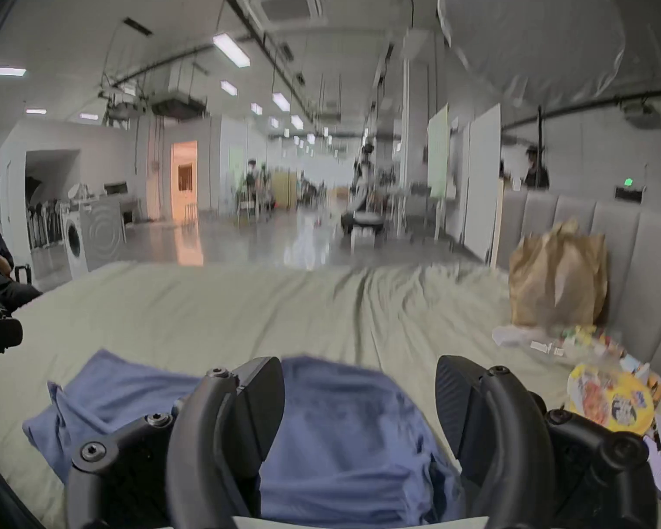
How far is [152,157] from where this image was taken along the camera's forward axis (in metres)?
5.681

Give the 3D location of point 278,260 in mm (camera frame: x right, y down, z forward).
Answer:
(-637, -44, 2977)

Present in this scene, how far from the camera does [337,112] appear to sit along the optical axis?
656.7cm

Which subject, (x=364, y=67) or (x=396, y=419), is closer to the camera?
(x=396, y=419)

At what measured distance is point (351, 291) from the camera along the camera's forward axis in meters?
0.753

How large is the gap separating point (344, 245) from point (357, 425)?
328.5 centimetres

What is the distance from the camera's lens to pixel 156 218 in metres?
6.155

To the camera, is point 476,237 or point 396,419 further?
point 476,237

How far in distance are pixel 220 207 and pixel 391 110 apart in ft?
18.229

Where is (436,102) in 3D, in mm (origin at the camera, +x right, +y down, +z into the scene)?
(2454, -3908, 4735)

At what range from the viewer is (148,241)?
4.052m

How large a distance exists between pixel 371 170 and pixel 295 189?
356.8 centimetres

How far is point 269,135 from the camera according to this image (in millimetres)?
6754

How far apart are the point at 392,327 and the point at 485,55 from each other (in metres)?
1.169

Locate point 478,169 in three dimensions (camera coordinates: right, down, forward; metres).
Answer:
(1.801, -1.173, 2.510)

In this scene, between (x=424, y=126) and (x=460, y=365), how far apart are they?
6237 millimetres

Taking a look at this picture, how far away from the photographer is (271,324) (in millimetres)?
580

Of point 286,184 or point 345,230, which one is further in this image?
point 286,184

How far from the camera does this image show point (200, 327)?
0.548 meters

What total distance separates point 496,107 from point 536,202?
6.909ft

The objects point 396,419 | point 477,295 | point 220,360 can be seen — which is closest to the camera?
point 396,419

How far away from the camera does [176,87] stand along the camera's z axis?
472.8 cm

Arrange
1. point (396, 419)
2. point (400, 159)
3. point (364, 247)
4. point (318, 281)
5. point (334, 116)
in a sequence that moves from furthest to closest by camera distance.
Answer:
point (334, 116) → point (400, 159) → point (364, 247) → point (318, 281) → point (396, 419)
